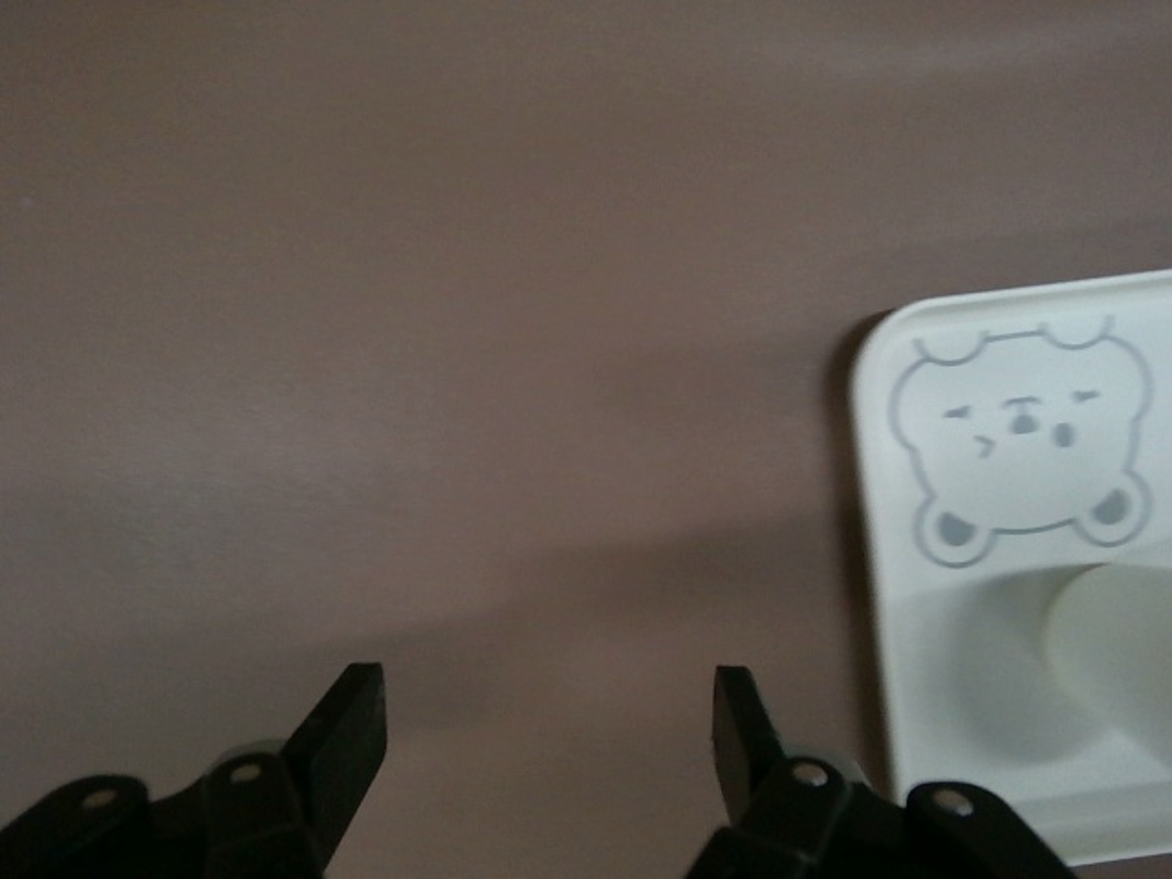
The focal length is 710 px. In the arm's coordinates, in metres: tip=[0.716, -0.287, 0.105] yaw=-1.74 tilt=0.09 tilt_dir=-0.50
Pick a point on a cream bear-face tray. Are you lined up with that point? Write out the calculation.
Cream bear-face tray: pixel (1015, 407)
Going straight down, the gripper lands at: (557, 609)
Error right in the picture ≈ 0.179 m
Error up in the picture ≈ 0.075 m
Picture right, in the arm's axes = (cos(yaw), sin(yaw)) = (cos(-1.74), sin(-1.74)) = (-0.168, -0.986)
Picture up, in the arm's axes = (-sin(yaw), cos(yaw)) = (0.986, -0.168)
Move = error right · picture right + error up · picture up = 0.179 · (-0.168, -0.986) + 0.075 · (0.986, -0.168) = (0.044, -0.189) m
New position = tip + move = (0.716, -0.287) + (0.044, -0.189) = (0.760, -0.476) m
Distance to move = √(0.044² + (-0.189)²) = 0.194 m
Lined up (within 0.02 m)? 0.194 ≥ 0.02, so no
